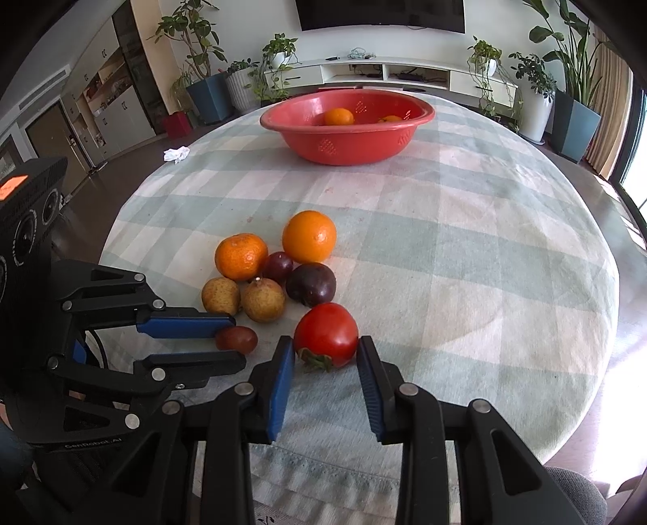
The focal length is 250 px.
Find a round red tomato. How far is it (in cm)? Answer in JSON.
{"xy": [325, 334], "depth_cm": 11.1}
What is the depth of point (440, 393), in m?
0.110
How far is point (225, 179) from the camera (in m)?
0.269
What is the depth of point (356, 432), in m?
0.105
